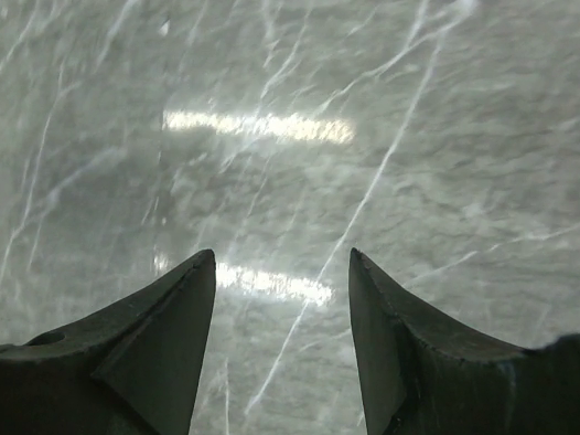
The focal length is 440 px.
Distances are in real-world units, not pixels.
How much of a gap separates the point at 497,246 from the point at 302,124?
16.3 centimetres

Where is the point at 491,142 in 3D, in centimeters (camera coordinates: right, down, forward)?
(13.5, -5.0, 28.6)

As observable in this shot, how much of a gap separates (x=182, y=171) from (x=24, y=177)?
17.3 cm

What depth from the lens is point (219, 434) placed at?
374mm

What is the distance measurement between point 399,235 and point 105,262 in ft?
0.856

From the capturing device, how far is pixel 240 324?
357 millimetres

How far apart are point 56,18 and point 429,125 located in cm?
34.0

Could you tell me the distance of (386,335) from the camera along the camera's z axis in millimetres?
87

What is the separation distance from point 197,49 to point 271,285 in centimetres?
19.8

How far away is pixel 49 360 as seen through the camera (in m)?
0.056

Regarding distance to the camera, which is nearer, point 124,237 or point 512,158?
point 512,158

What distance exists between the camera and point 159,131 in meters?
0.364

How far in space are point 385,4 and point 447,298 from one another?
211 mm

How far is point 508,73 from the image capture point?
27.9 centimetres

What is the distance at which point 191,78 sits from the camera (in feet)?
1.148

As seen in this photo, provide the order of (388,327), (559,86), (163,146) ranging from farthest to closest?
(163,146)
(559,86)
(388,327)

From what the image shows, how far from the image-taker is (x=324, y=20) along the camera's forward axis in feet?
1.026

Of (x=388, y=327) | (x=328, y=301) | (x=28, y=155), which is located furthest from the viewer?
(x=28, y=155)

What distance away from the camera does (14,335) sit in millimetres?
438

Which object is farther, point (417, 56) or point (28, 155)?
point (28, 155)

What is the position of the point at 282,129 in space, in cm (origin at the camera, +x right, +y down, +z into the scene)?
(-0.5, -6.7, 33.0)

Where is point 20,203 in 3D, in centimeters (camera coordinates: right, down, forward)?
(-26.1, -1.3, 41.9)
